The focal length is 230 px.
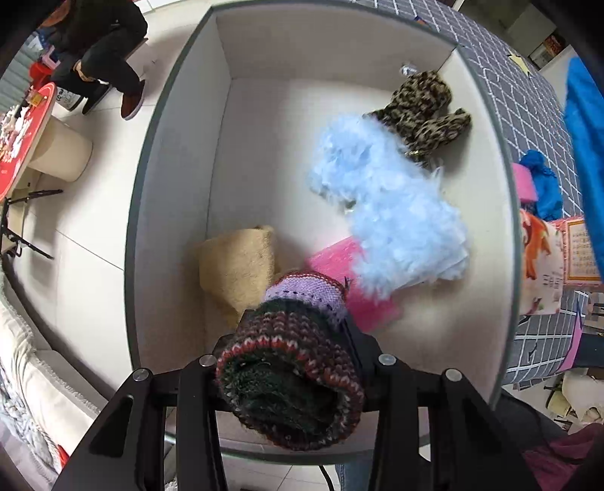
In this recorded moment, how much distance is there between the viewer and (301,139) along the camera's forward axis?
17.8cm

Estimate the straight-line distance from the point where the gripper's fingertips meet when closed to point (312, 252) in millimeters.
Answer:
62

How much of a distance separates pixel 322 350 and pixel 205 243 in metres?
0.099

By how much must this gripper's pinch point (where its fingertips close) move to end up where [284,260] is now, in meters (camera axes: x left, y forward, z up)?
(0.009, 0.046, 0.032)

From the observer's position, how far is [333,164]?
0.136 meters

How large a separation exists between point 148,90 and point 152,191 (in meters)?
1.225

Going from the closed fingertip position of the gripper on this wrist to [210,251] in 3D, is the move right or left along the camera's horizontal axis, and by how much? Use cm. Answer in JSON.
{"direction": "left", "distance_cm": 5.1}

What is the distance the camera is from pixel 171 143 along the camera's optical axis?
105mm

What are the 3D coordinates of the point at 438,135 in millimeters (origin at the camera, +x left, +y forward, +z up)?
(-100, 125, 86)

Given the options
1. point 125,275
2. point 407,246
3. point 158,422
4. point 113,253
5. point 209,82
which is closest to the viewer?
point 158,422

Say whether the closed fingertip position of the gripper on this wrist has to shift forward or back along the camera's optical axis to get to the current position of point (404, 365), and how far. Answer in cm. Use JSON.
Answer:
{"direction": "back", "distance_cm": 5.9}

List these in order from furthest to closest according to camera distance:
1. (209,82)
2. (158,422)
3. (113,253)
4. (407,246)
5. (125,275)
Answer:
(113,253)
(209,82)
(407,246)
(125,275)
(158,422)

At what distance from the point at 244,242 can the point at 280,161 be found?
0.280ft

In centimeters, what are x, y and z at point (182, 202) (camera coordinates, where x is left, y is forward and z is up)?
(7.1, 12.9, 3.4)

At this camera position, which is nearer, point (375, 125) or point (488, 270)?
point (488, 270)

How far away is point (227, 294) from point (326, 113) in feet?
0.565

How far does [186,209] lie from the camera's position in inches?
5.34

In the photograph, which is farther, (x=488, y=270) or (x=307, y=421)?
(x=488, y=270)

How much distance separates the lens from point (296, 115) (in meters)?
0.178

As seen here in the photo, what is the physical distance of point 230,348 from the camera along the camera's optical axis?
0.203 feet

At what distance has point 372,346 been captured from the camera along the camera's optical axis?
84mm

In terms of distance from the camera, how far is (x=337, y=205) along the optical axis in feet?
0.584

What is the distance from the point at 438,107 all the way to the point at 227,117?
180 millimetres

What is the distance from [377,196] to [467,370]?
0.455 feet

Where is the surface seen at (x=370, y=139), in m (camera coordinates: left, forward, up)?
(-0.046, 0.127, 0.074)

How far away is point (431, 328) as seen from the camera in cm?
16.9

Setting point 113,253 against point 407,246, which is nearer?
point 407,246
